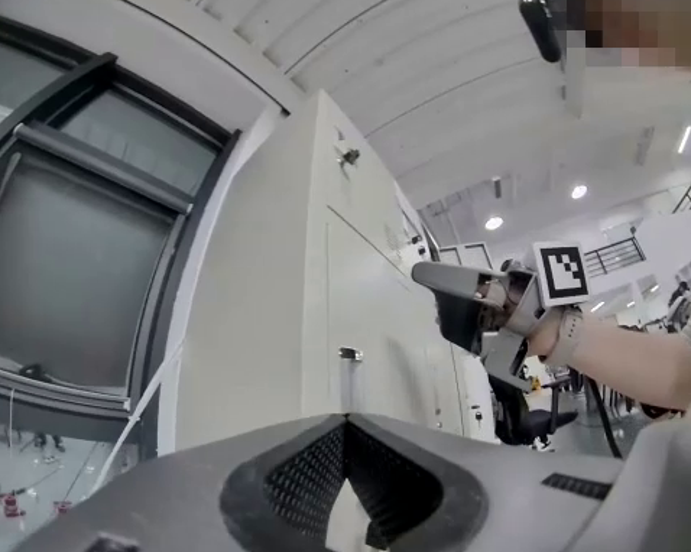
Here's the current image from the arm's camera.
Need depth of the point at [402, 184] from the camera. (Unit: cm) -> Roughly 190.9 centimetres
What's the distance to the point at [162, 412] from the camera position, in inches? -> Roughly 17.7 inches
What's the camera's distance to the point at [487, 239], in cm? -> Roughly 516.6 centimetres
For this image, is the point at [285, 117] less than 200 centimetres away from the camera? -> Yes
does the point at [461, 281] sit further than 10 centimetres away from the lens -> Yes
